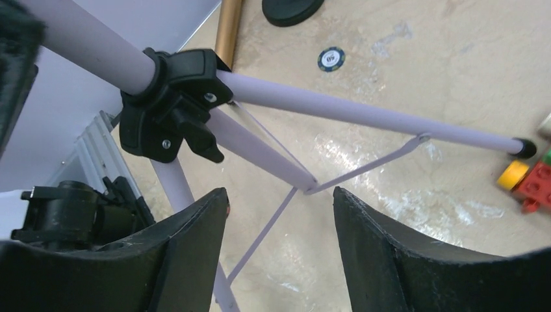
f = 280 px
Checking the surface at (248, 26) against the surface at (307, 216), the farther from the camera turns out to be the surface at (248, 26).
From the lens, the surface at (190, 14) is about 59 cm away.
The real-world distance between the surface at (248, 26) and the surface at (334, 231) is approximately 38 cm.
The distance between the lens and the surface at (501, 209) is 27 cm.
